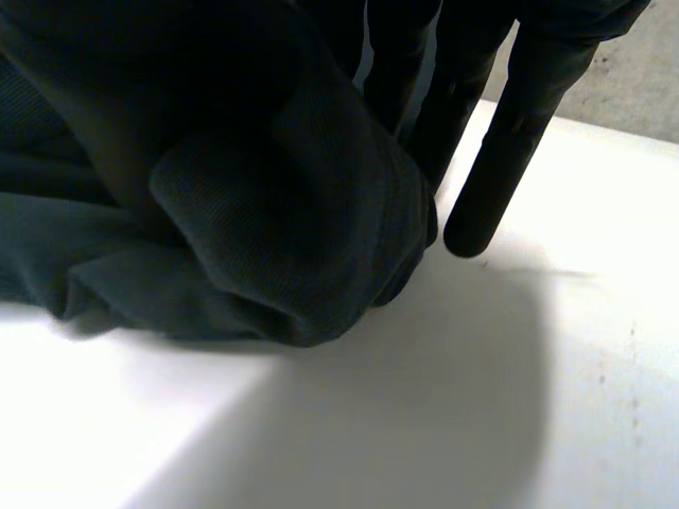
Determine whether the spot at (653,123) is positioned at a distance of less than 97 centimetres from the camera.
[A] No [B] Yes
B

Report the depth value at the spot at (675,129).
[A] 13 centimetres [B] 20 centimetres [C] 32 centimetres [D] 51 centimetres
D

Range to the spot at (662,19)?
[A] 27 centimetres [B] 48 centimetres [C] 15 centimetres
B

